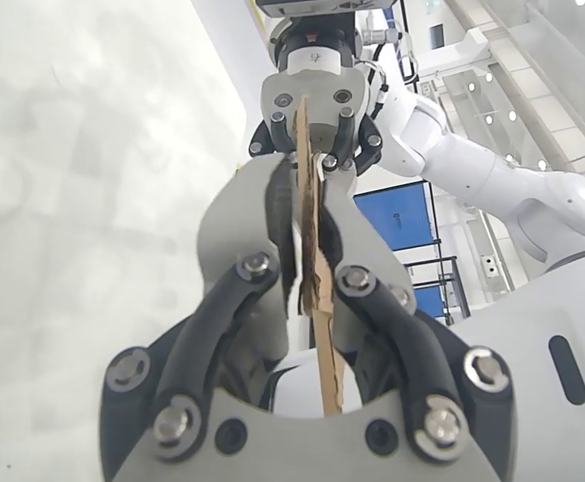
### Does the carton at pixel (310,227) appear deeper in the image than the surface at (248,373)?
Yes.

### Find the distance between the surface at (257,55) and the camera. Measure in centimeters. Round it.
254 centimeters.

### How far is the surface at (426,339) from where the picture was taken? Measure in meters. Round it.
0.08 meters.

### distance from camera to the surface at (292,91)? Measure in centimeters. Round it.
22 centimeters.

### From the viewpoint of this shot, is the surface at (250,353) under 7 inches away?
Yes.

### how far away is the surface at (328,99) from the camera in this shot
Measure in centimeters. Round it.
21 centimeters.

